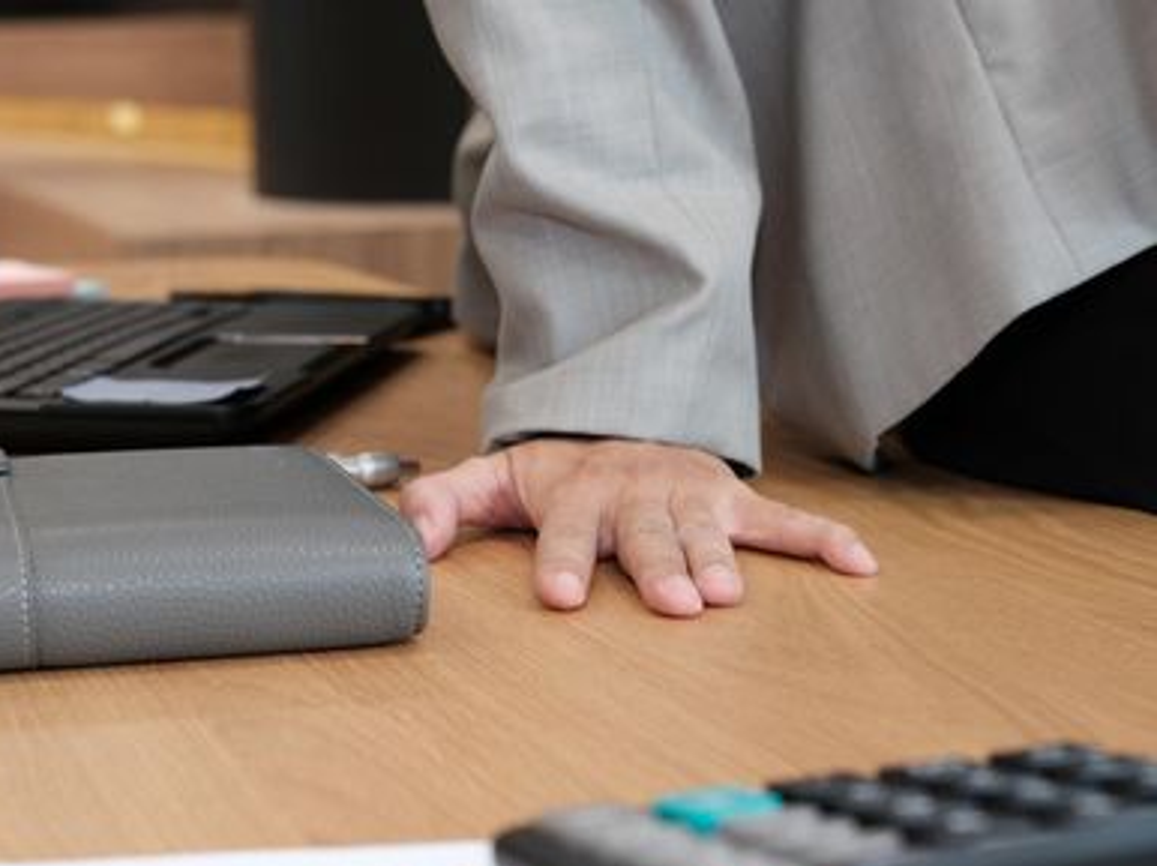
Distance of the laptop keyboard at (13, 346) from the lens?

around 49 in

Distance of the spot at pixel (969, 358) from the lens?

around 41 in

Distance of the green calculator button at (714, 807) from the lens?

around 27 in

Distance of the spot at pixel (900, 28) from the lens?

around 41 in

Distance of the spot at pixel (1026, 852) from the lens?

around 25 in

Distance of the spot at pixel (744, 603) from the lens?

around 36 in

